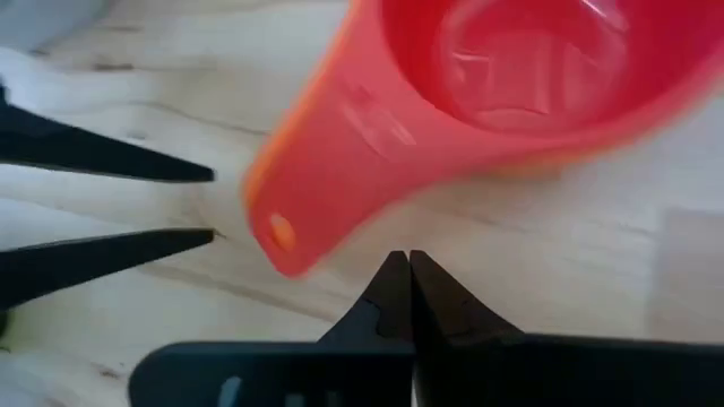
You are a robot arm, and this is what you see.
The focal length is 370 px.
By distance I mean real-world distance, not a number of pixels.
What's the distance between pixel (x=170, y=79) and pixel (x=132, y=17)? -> 47 mm
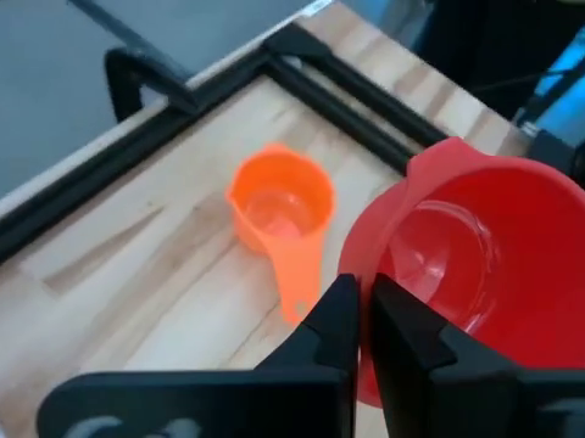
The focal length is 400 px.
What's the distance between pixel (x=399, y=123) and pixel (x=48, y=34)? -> 1549 mm
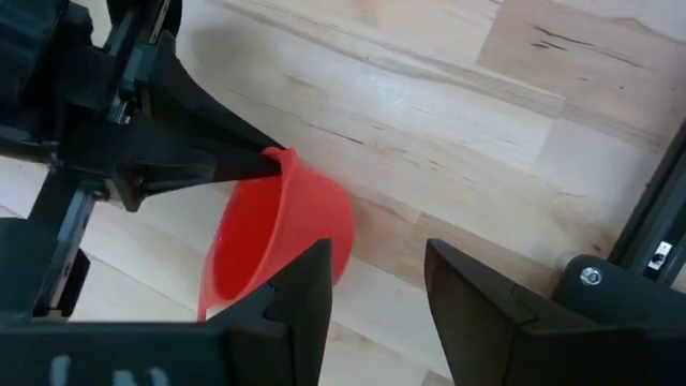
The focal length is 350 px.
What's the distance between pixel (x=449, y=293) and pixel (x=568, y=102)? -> 160 mm
